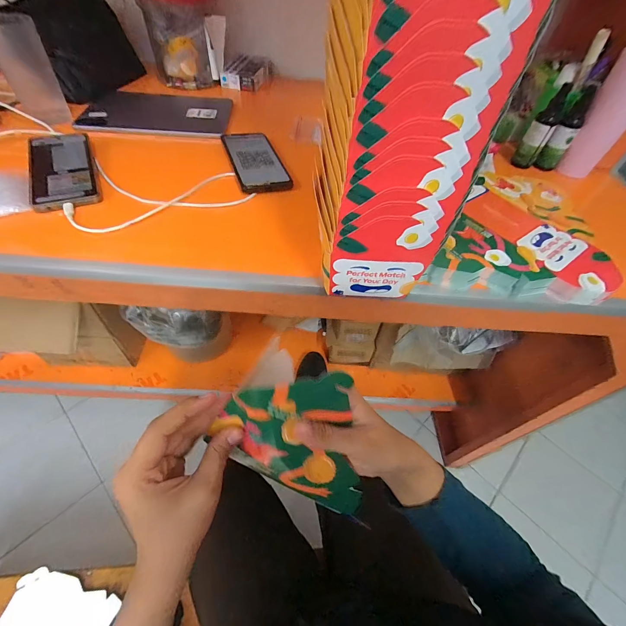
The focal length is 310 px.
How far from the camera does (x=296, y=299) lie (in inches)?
15.60

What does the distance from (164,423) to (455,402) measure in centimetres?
100.5

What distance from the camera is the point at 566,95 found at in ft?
1.643

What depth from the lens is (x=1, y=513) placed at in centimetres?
90.6

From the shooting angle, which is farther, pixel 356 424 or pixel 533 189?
pixel 533 189

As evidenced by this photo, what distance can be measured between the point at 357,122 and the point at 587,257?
35.8 cm

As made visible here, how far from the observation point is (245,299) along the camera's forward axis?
1.311 feet

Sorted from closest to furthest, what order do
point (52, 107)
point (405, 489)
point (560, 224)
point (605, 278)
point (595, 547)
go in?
point (405, 489) → point (605, 278) → point (560, 224) → point (52, 107) → point (595, 547)

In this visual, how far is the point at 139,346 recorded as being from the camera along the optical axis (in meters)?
1.003

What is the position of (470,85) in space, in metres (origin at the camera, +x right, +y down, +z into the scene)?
(0.099, -0.142, 0.196)

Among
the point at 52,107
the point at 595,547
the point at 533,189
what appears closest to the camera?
the point at 533,189

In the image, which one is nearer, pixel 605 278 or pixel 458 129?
pixel 458 129

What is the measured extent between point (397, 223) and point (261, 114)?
0.612 metres

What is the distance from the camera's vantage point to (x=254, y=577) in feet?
1.485

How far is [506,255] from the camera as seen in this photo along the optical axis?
1.225ft

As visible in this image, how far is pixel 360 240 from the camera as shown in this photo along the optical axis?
27.9 centimetres

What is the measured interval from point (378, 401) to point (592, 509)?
805 mm

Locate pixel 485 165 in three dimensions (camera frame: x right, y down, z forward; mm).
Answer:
(309, -263, 559)

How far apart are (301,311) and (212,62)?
615 mm

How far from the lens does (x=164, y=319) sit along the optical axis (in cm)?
73.9

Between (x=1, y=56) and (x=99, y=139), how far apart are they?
171mm

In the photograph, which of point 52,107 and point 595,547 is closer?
point 52,107

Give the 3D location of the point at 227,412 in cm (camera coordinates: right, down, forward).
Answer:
(-6.4, 7.4, 23.3)
